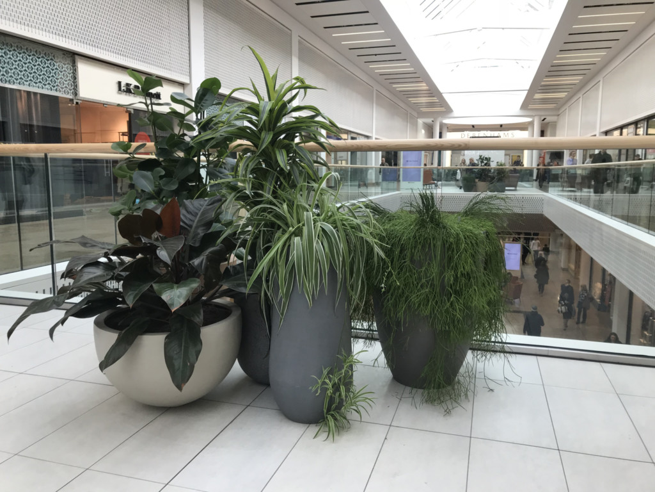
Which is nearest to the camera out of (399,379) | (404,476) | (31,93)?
(404,476)

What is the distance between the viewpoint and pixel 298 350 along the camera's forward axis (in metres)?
2.06

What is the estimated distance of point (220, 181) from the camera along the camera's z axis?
213 centimetres

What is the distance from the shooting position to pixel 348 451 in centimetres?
193

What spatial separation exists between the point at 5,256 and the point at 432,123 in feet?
107

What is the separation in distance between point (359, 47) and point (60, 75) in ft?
32.5

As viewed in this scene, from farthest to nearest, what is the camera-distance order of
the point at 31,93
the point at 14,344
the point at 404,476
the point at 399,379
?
the point at 31,93
the point at 14,344
the point at 399,379
the point at 404,476

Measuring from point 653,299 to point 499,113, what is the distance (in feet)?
81.9

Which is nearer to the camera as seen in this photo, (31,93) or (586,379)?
(586,379)

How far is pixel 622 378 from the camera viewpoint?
2539mm

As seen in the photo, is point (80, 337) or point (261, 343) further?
point (80, 337)

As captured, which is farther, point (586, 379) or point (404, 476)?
point (586, 379)

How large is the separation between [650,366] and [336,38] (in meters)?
12.3

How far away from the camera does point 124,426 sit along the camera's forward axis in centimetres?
212

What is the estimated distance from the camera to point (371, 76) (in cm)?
1838

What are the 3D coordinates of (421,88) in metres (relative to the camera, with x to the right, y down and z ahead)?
(3.76, -6.32, 20.89)

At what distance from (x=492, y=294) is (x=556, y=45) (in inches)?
525

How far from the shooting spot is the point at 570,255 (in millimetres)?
3430

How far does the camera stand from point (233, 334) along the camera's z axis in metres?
2.26

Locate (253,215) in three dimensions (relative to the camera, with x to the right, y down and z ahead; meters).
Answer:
(-0.30, -0.13, 2.15)

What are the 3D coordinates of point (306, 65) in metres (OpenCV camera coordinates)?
(-0.51, -4.41, 12.76)

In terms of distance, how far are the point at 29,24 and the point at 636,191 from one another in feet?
20.4

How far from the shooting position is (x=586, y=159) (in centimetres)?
618
